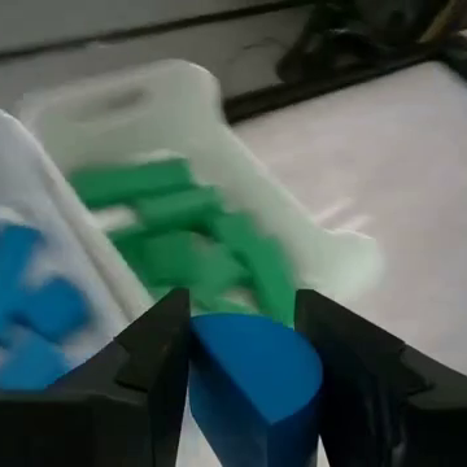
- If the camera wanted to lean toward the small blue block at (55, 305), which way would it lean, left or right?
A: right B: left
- B
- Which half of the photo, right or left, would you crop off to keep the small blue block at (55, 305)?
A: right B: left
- A
